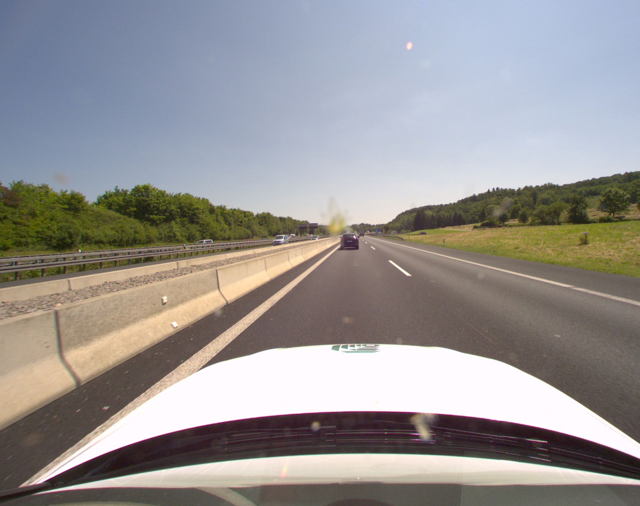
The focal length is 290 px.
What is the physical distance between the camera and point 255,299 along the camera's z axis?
7268 millimetres

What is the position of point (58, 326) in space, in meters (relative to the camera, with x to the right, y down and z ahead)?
(-2.65, 0.72, 3.40)

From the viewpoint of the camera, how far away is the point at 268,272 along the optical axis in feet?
34.2

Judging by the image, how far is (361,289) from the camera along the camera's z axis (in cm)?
796

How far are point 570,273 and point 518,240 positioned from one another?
17108 mm

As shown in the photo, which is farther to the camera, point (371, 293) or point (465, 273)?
point (465, 273)

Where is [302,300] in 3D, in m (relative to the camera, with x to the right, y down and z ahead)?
(-0.35, 1.06, 6.99)

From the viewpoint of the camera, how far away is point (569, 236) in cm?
1964

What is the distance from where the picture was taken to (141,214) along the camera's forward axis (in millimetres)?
68493

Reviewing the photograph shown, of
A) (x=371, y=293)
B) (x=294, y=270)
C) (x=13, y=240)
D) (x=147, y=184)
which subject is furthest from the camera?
(x=147, y=184)

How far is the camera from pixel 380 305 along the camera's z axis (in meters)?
6.24

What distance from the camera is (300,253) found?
1623 cm

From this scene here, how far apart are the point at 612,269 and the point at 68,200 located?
70858 mm

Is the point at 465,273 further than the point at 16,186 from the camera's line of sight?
No

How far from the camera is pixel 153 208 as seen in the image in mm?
68689

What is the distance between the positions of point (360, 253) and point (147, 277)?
16.6 meters

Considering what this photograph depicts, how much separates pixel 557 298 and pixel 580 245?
15.1 metres

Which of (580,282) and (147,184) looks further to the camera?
(147,184)

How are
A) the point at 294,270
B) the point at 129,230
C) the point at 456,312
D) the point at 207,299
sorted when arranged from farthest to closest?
the point at 129,230
the point at 294,270
the point at 207,299
the point at 456,312

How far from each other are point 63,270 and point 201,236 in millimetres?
61714

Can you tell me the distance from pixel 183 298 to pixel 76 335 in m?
1.95

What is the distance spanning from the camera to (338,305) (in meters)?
6.39

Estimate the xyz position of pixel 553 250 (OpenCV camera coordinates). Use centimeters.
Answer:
(1519, -15, 1753)
